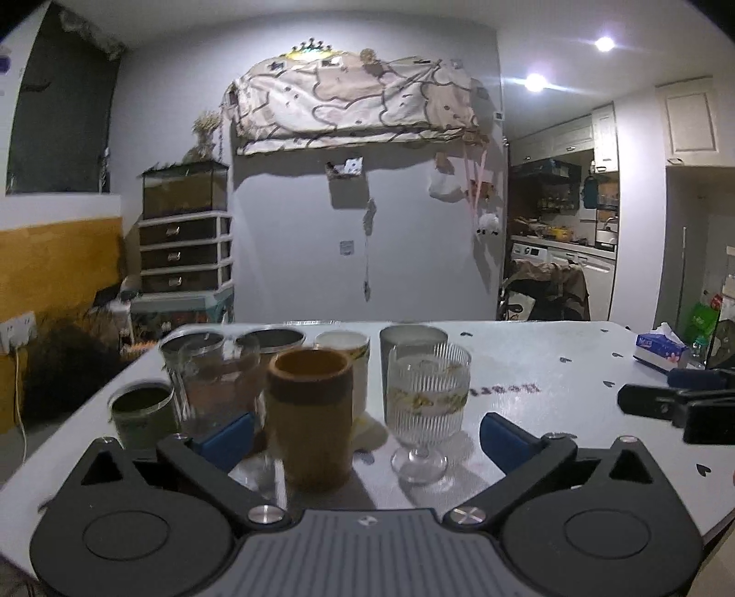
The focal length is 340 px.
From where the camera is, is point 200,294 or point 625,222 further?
point 625,222

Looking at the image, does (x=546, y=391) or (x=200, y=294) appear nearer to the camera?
(x=546, y=391)

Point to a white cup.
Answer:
[342,349]

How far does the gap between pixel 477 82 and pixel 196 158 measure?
119.3cm

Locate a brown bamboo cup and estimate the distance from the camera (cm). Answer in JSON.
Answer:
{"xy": [313, 413], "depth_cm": 26.6}

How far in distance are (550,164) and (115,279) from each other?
10.781 ft

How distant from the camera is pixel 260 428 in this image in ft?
0.978

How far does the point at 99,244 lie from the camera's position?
104.5 cm

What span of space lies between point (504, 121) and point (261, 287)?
1.265 m

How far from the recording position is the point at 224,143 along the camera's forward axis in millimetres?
1148

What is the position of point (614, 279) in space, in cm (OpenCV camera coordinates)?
(162.2, -36.9, 181.3)

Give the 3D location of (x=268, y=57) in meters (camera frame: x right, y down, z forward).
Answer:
(-0.408, -1.155, 1.034)

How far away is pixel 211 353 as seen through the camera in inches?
11.01

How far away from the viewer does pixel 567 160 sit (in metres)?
2.361

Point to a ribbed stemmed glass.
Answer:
(427,404)

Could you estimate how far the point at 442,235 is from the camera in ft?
4.368

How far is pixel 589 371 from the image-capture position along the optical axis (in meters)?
0.534

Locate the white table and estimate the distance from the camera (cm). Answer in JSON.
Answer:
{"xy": [528, 368], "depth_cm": 56.0}

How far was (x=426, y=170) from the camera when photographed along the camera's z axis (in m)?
1.243

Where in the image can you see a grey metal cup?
(407, 335)

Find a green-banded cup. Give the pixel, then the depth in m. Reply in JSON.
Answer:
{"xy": [143, 413], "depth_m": 0.261}

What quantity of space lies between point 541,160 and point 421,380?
324.9cm

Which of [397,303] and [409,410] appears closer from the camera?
[409,410]
